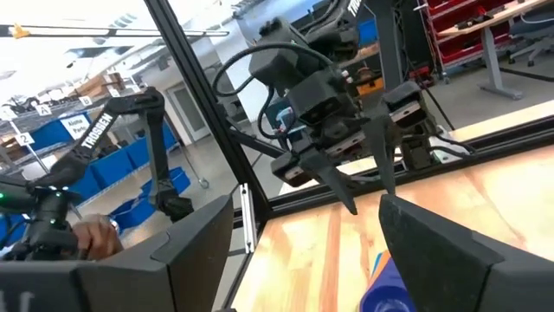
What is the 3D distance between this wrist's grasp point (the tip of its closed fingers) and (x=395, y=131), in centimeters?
23.0

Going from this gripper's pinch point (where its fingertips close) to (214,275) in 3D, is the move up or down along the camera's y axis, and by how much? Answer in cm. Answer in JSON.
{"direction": "down", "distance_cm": 1.7}

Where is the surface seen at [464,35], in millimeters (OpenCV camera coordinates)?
(2287, -1488, 3389)

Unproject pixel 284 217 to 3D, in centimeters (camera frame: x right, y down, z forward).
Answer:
(1.5, 14.1, 65.4)

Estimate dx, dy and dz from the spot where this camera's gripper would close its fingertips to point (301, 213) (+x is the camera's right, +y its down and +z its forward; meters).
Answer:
(0.044, 0.109, 0.528)

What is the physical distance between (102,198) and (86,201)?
0.74 meters

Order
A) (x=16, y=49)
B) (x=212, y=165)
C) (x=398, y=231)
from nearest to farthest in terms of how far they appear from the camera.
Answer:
(x=398, y=231) < (x=16, y=49) < (x=212, y=165)

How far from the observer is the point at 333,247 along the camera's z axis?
0.48m

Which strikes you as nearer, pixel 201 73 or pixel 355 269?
pixel 355 269

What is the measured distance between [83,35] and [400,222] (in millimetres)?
4100

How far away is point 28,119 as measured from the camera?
2409 mm

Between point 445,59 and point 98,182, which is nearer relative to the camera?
point 98,182

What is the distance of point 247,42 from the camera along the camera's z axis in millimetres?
4955

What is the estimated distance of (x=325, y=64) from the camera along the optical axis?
1.022 ft

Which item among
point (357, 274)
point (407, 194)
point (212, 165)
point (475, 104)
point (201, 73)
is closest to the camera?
point (357, 274)

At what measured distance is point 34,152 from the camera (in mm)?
2414

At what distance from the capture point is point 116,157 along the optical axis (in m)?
3.03

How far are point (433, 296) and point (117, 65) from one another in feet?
16.49

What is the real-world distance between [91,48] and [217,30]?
2029mm

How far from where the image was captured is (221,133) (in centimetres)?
60.5

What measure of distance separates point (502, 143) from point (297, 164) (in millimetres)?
430

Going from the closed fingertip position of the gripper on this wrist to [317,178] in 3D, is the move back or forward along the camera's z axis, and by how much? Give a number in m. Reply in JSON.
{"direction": "forward", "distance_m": 0.215}

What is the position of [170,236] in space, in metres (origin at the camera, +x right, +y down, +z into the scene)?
(-0.027, 0.020, 0.071)

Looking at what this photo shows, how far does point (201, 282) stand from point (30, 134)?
318.4 centimetres

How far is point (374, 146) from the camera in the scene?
0.28m

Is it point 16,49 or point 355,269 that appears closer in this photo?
point 355,269

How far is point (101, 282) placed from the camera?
0.130 ft
